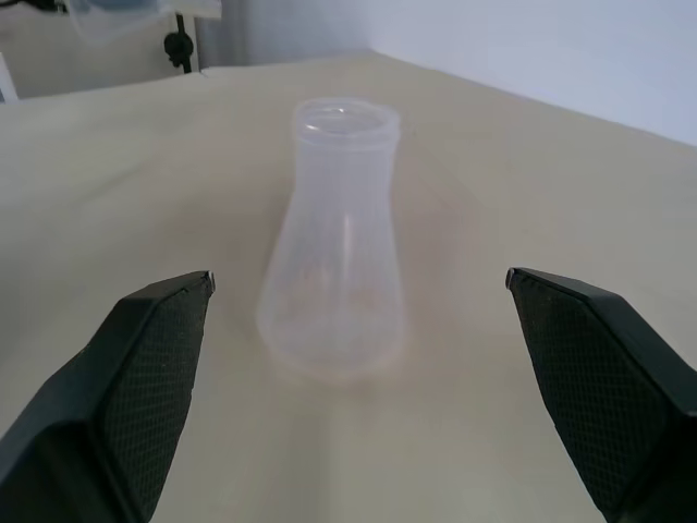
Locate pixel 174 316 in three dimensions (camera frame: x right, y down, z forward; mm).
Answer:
(-30, 11, 78)

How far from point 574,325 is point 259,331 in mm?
167

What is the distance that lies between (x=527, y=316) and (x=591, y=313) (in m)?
0.023

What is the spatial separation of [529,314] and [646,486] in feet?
0.125

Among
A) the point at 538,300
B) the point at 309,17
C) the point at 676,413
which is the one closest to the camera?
the point at 676,413

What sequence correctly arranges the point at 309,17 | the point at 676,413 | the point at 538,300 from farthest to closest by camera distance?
the point at 309,17, the point at 538,300, the point at 676,413

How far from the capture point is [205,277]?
0.327ft

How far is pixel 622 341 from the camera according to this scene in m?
0.064

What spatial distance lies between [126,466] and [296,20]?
98.2cm

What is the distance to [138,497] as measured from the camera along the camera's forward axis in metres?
0.063

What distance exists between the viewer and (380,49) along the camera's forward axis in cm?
81.9

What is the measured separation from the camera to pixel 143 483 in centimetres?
6.5

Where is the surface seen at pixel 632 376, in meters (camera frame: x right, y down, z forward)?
(0.042, 0.017, 0.061)

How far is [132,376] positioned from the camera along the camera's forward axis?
0.061m

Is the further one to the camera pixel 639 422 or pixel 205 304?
pixel 205 304

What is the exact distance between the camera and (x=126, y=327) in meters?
0.066

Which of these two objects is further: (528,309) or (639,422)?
(528,309)

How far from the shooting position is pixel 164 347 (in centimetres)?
7.3

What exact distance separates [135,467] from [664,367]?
77 mm

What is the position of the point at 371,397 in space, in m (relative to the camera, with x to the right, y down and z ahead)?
(0.013, 0.063, 0.196)

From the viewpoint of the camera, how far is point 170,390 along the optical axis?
0.075 metres

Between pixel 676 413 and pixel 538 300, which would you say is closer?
pixel 676 413

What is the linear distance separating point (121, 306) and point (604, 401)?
79 mm
